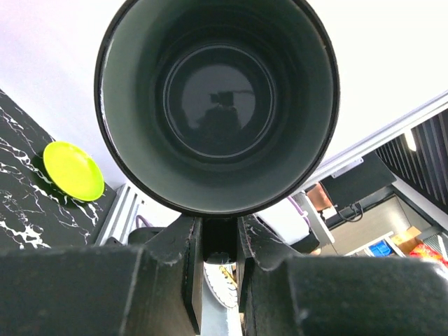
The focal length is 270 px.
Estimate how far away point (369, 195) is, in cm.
90.8
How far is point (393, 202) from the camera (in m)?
4.087
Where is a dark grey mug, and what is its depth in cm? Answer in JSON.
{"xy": [217, 91], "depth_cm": 13.5}
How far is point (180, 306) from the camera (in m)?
0.060
